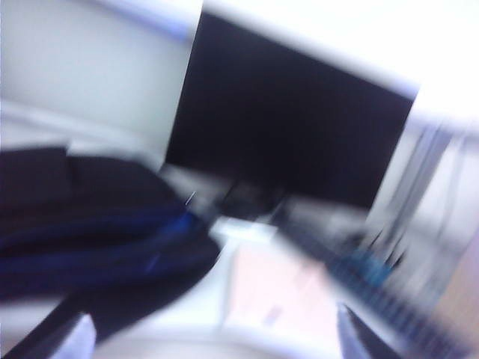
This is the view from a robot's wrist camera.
### Is the gripper more to the left than the book seen at (277, 292) is? (yes/no)
yes

